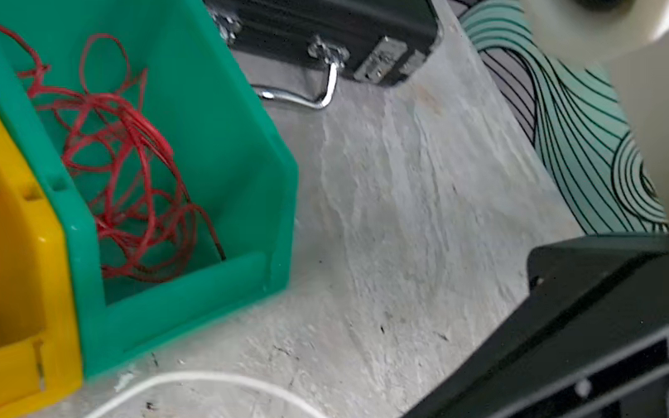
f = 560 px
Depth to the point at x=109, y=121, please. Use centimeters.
The point at x=109, y=121 sits about 32.2 centimeters away.
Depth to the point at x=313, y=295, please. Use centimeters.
The point at x=313, y=295 sits about 35.4 centimeters away.
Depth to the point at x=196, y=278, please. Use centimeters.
The point at x=196, y=278 sits about 25.3 centimeters away.
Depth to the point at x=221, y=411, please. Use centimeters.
The point at x=221, y=411 sits about 27.5 centimeters away.
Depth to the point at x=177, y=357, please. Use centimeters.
The point at x=177, y=357 sits about 27.7 centimeters away.
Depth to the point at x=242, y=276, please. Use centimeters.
The point at x=242, y=276 sits about 27.7 centimeters away.
